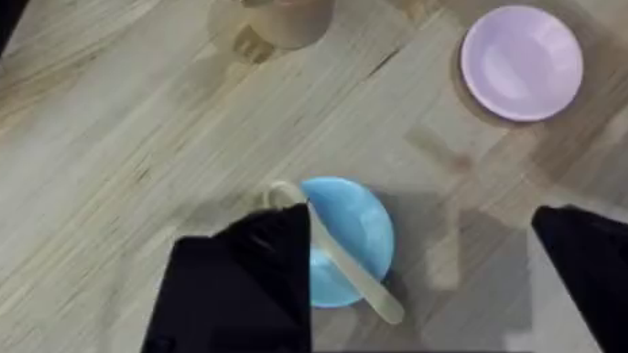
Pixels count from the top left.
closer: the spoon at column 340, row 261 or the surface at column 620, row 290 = The surface at column 620, row 290
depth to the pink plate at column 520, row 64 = 33 cm
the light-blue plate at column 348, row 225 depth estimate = 31 cm
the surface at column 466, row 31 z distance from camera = 34 cm
